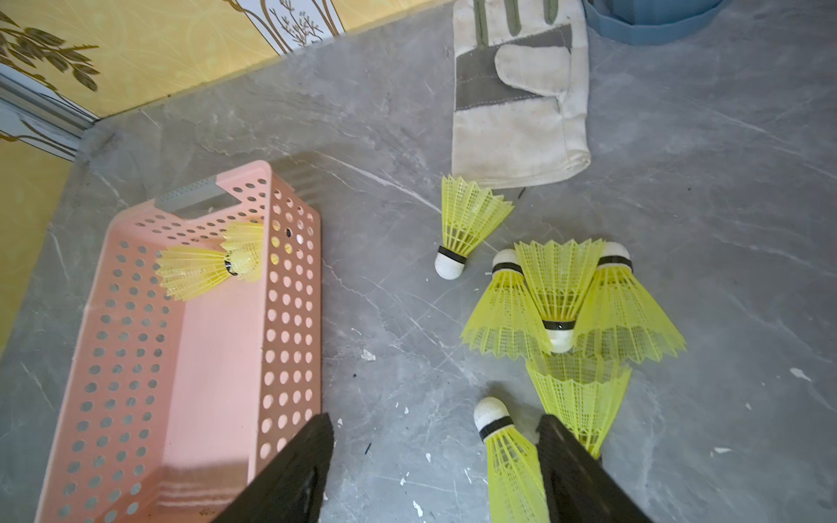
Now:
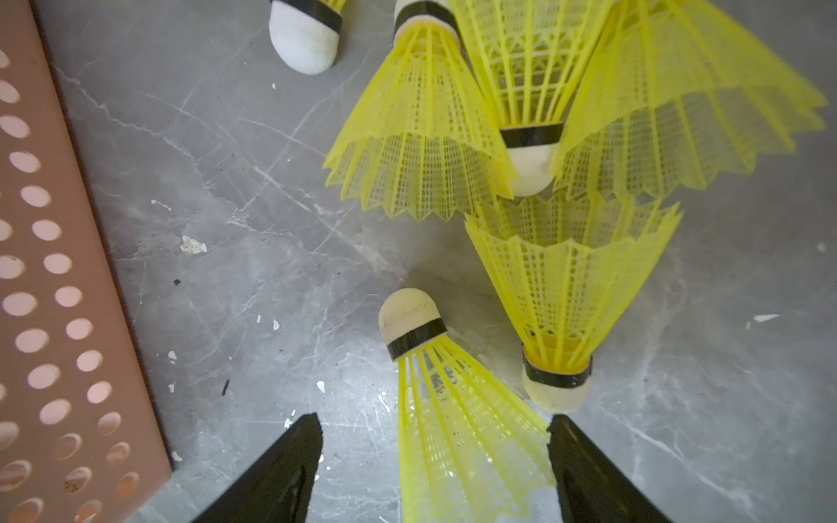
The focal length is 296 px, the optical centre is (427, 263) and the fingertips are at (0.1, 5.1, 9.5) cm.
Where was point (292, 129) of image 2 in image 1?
[432, 301]
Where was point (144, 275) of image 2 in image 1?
[336, 369]
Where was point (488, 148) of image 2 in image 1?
[536, 328]
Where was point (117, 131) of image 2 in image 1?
[343, 292]
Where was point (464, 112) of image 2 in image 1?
[525, 312]
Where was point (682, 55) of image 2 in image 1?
[625, 306]
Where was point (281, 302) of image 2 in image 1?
[412, 396]
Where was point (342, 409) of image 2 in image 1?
[440, 476]
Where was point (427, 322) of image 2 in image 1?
[502, 417]
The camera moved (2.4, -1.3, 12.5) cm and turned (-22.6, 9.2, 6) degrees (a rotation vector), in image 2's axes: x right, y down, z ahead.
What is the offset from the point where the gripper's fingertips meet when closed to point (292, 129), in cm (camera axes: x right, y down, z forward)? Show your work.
Same point in image 1: (432, 301)
Lens distortion: small
Corrected for the turn = (432, 301) rotated by (22.6, -9.2, -6) degrees = (381, 184)
Disparity in x = 381 - 292 = 89 px
Pixels from centre = 381 - 427 = -46 px
Depth = (focal length × move right - pixels from centre × move ahead) / disparity = (296 × 2.4 - (-46) × 12.5) / 89 = (710.4 - (-575)) / 89 = 1285.4 / 89 = 14.4 cm
Right of the camera ≈ -6.6 cm
Down from the camera ≈ -6.1 cm
Offset = (right, down, depth) - fingertips = (-6.6, -6.1, 14.4) - (0.1, 5.1, 9.5) = (-6.7, -11.2, 4.9) cm
Between the fingers? no
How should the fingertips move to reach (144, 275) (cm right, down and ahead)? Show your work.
Same point in image 1: (336, 369)
Lens distortion: small
Corrected for the turn = (336, 369) rotated by (22.6, -9.2, -6) degrees = (294, 262)
Disparity in x = 294 - 144 = 150 px
Pixels from centre = 294 - 427 = -133 px
Depth = (focal length × move right - pixels from centre × move ahead) / disparity = (296 × 2.4 - (-133) × 12.5) / 150 = (710.4 - (-1662.5)) / 150 = 2372.9 / 150 = 15.8 cm
Right of the camera = (x - centre x) × depth / focal length = (144 - 427) × 15.8 / 296 = -15.1 cm
Down from the camera = (y - centre y) × depth / focal length = (275 - 263) × 15.8 / 296 = 0.6 cm
Offset = (right, down, depth) - fingertips = (-15.1, 0.6, 15.8) - (0.1, 5.1, 9.5) = (-15.2, -4.5, 6.3) cm
Between the fingers? no
